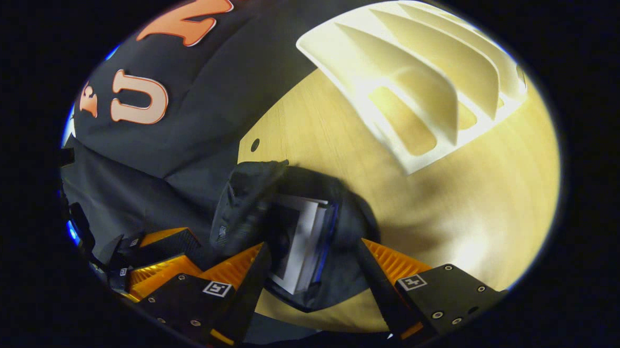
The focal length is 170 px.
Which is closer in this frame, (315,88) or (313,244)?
(313,244)

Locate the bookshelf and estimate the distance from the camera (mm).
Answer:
(416,82), 215 mm

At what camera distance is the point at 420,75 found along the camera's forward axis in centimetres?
20.9

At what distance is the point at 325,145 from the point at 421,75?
0.26 metres

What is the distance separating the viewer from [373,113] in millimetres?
261

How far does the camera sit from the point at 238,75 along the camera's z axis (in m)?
0.40

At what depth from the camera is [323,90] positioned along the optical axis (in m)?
0.40

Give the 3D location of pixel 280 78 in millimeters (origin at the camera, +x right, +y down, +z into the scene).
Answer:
(-94, -357, 468)

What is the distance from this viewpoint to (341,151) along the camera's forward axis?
0.30 metres

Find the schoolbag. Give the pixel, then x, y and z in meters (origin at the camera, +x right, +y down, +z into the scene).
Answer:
(352,220), at (0.057, 0.070, 0.212)

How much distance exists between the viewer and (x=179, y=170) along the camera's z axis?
0.73 meters

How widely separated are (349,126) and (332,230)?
212 mm

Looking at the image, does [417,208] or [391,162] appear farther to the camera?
[391,162]

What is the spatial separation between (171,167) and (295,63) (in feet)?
2.82

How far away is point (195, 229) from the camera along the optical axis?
1.989 feet

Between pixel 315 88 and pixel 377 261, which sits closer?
pixel 377 261

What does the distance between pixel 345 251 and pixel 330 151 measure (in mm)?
203

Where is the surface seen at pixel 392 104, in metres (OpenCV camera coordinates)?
(0.141, -0.135, 0.242)

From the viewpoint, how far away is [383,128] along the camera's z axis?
24.1 centimetres
